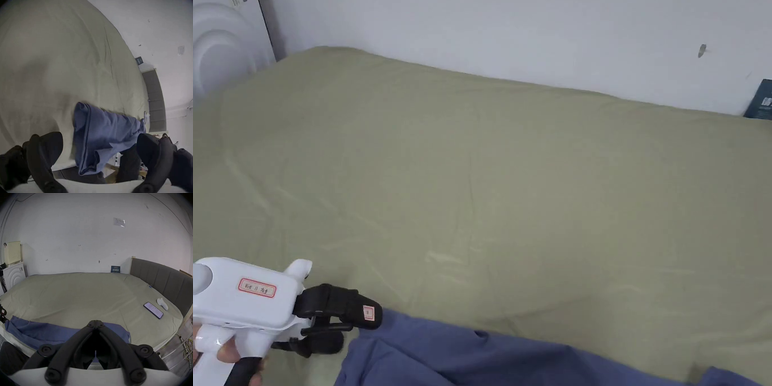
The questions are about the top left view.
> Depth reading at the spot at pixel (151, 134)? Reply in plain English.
Roughly 0.835 meters from the viewpoint.
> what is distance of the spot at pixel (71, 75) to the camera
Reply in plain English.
0.148 meters, roughly.
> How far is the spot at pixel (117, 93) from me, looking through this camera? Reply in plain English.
The depth is 0.293 meters.
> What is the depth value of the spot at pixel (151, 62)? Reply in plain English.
Maybe 1.081 meters.
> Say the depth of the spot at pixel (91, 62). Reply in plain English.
Around 0.203 meters.
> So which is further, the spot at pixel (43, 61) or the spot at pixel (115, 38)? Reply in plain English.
The more distant is the spot at pixel (115, 38).
